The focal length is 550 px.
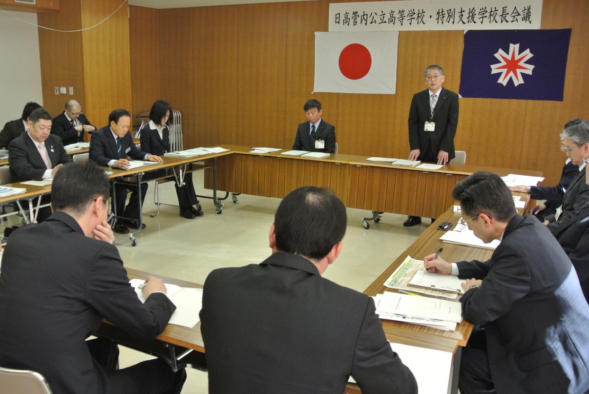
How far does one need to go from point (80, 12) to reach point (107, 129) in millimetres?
3179

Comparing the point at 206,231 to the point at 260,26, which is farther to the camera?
the point at 260,26

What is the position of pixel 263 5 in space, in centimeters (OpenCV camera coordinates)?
(-51, -312, 897)

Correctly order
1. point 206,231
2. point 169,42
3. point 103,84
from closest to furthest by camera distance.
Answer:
point 206,231 → point 103,84 → point 169,42

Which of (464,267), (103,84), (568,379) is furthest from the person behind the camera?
(103,84)

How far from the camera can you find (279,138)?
921 centimetres

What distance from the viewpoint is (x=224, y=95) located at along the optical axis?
9.58 meters

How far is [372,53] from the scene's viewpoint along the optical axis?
8.22 meters

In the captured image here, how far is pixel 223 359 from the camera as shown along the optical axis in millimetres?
1313

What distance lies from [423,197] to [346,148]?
10.9 ft

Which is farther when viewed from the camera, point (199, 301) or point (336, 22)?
point (336, 22)

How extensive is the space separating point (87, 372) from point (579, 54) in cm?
724

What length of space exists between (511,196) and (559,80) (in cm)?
584

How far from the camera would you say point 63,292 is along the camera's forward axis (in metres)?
1.62

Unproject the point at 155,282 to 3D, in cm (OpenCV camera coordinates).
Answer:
(-57, 35, 221)

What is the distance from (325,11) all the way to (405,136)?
229cm

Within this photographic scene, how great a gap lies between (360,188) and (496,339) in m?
3.81

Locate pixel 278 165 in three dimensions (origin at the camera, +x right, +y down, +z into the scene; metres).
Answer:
(-0.19, -0.36, 6.24)

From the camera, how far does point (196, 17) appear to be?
9.62m

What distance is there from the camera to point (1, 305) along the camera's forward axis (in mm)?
1647

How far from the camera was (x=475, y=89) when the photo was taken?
25.1 feet

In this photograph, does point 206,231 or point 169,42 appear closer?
point 206,231

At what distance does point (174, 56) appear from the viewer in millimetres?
9972
